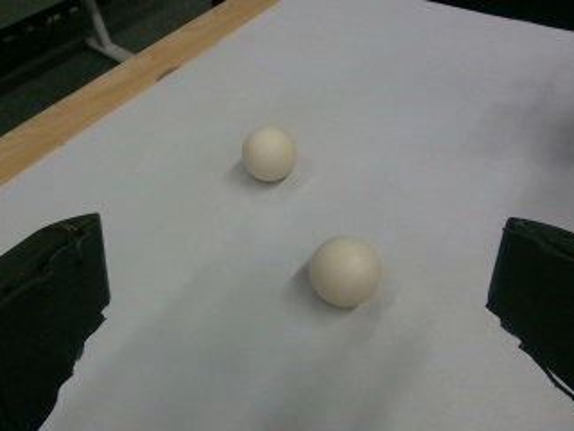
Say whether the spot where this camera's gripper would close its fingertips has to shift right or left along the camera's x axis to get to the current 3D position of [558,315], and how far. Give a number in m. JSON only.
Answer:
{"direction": "right", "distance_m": 0.042}

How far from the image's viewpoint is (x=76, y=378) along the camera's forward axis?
210mm

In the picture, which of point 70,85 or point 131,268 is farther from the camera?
point 70,85

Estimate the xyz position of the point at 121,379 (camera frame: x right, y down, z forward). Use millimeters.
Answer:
(-92, 91, 209)

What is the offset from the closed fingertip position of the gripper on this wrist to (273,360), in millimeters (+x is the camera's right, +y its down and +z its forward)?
(-10, 72, 101)

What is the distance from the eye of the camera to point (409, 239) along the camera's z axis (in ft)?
0.86

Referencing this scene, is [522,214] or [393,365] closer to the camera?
[393,365]

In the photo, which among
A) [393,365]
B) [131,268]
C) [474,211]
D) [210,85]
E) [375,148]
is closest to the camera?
[393,365]

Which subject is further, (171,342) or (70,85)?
(70,85)

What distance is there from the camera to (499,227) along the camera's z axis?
0.875ft

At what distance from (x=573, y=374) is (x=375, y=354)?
161 millimetres

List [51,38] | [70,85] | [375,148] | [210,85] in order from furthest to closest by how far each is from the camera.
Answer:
[51,38], [70,85], [210,85], [375,148]

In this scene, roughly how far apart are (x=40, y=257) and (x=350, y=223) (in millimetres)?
223

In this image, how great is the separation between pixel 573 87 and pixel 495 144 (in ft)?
0.37

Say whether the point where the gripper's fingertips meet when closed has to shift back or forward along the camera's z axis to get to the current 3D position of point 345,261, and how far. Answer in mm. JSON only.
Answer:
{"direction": "forward", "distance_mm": 97}

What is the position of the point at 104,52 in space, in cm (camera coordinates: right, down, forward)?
(-77.7, -69.3, 160.5)

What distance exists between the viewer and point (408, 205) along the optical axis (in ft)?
0.92

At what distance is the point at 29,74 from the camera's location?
1.59 meters

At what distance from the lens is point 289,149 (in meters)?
0.28

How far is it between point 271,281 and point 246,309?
0.02 meters

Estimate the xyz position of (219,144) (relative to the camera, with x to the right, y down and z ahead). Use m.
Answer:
(-0.057, -0.060, 0.327)

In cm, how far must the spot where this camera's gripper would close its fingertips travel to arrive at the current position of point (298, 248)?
14.7

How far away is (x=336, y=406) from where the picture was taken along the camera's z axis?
0.20 metres

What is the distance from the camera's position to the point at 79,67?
1609mm

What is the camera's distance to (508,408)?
7.84 inches

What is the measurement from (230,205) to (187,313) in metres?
0.09

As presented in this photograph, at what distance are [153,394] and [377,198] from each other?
192 millimetres
